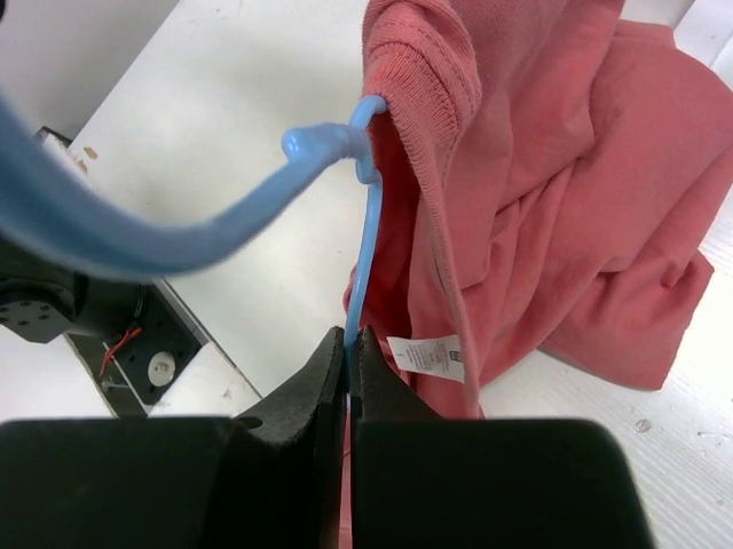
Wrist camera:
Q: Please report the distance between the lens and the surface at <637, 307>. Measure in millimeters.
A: 237mm
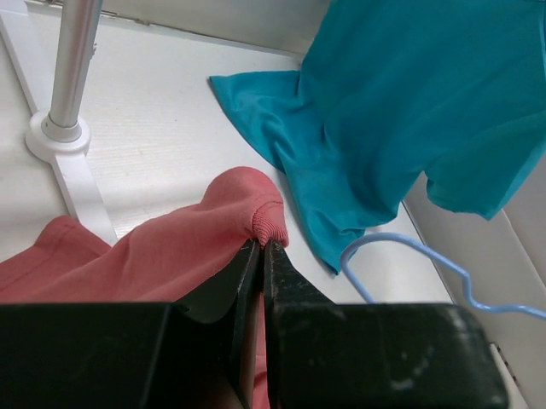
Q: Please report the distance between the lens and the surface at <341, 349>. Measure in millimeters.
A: 31mm
